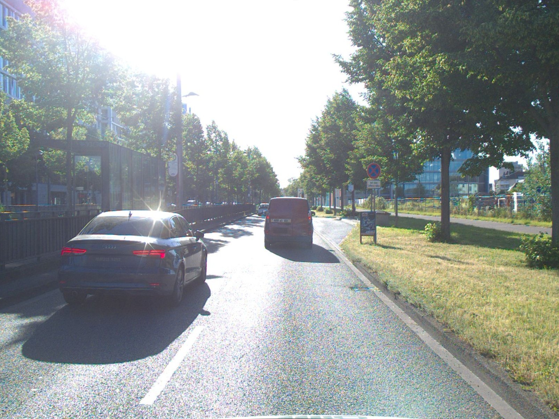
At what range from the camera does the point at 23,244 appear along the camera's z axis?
34.6ft

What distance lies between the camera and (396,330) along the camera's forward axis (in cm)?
717

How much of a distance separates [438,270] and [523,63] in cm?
440

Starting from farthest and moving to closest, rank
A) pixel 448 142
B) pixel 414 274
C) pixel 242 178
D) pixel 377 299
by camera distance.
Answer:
pixel 242 178
pixel 448 142
pixel 414 274
pixel 377 299

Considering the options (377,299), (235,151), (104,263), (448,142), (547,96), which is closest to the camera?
(104,263)

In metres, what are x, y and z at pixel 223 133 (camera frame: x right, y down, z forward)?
(-4.36, -5.65, 44.28)

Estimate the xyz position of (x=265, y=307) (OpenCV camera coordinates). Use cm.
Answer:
(-23, 145, 876)

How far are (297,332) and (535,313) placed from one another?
2.97 m

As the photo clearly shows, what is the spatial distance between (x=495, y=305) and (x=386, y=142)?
1011 inches

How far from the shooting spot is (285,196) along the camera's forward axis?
1947cm

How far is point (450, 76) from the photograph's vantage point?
53.6 feet

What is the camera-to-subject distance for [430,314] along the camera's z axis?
765cm

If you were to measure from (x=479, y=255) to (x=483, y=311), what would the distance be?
954 cm

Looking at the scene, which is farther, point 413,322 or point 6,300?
point 6,300

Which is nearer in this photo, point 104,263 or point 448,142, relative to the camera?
point 104,263

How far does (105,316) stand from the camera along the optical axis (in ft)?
25.7

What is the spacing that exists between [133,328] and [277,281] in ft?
15.4

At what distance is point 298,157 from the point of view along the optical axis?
7434 centimetres

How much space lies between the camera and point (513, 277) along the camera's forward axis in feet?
35.8

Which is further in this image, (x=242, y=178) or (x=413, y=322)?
(x=242, y=178)

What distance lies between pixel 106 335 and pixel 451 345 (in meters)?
3.97

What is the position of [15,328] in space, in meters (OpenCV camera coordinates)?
(-3.23, 1.39, 6.98)

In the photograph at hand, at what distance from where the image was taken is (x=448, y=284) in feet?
31.9
